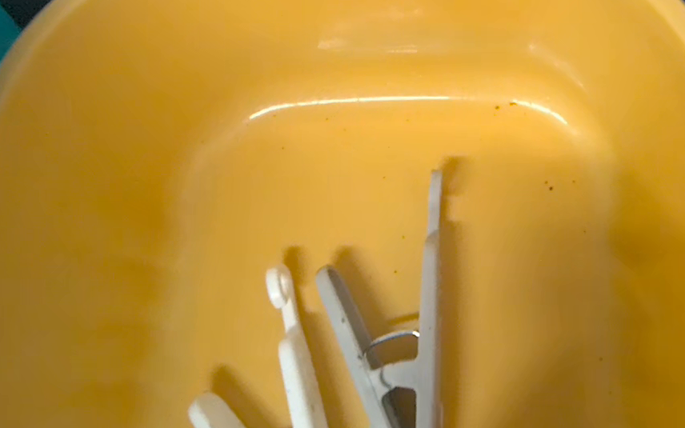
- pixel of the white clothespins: (429, 306)
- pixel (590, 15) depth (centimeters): 11.8
